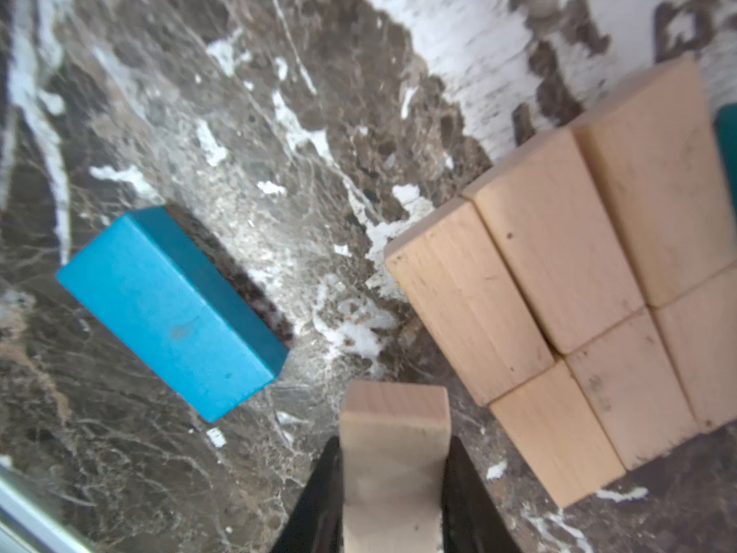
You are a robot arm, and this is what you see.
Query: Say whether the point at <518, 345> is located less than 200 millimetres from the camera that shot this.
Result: yes
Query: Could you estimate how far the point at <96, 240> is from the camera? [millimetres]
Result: Somewhere near 91 millimetres.
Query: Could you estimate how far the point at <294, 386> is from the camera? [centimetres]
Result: Roughly 12.1 centimetres from the viewpoint.
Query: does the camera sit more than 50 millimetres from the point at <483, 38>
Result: yes
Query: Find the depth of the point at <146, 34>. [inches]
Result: Close to 3.4 inches.
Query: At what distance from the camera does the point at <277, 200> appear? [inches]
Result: 3.9 inches or so.
